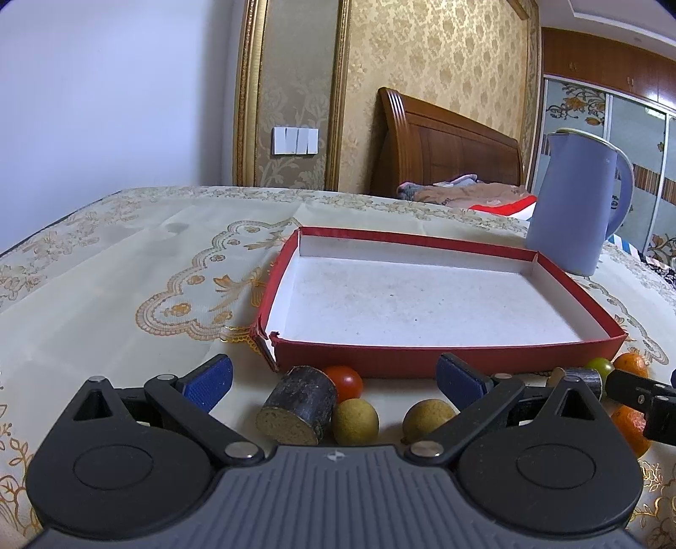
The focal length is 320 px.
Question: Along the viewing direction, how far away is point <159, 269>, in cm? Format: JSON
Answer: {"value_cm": 30}

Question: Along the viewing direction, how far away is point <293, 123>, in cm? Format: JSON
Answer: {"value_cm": 93}

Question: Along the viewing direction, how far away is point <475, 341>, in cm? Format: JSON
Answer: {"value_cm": 24}

